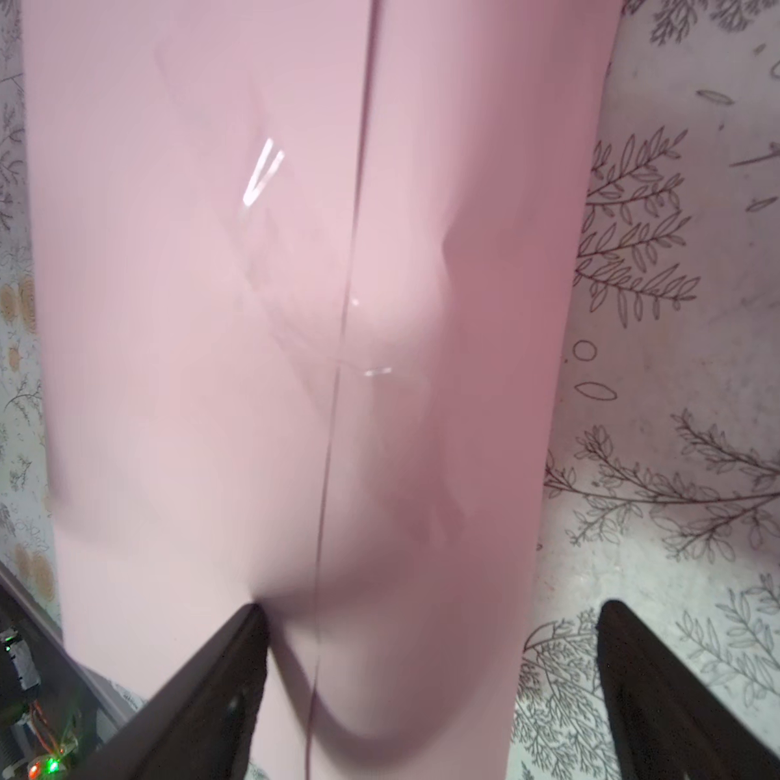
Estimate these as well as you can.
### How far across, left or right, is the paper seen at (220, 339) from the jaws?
3.9 centimeters to the left

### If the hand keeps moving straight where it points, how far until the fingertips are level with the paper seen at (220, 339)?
1.6 centimeters

